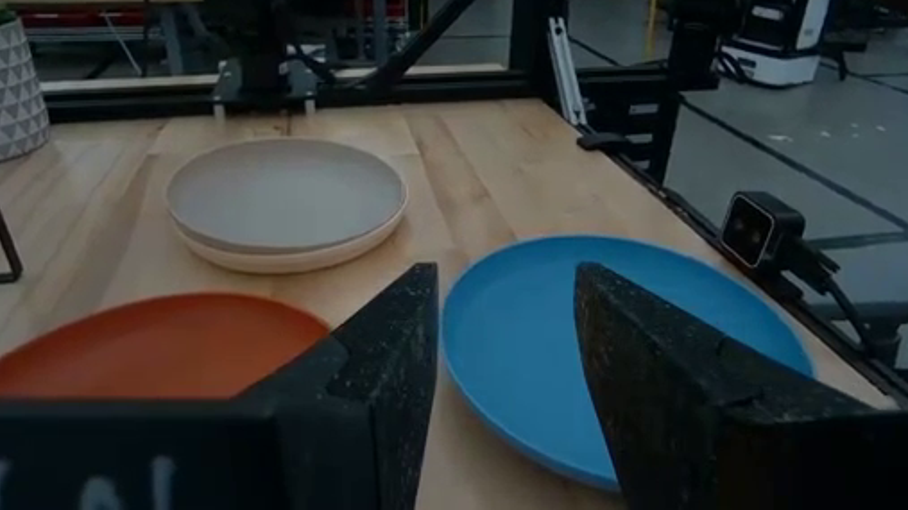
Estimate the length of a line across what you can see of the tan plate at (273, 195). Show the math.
True span ≈ 19.0 cm
Opposite edges: (167, 195), (405, 195)
Span in pixels = 405 - 167 = 238 px
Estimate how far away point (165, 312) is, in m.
0.340
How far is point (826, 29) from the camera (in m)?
3.778
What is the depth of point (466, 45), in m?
3.583
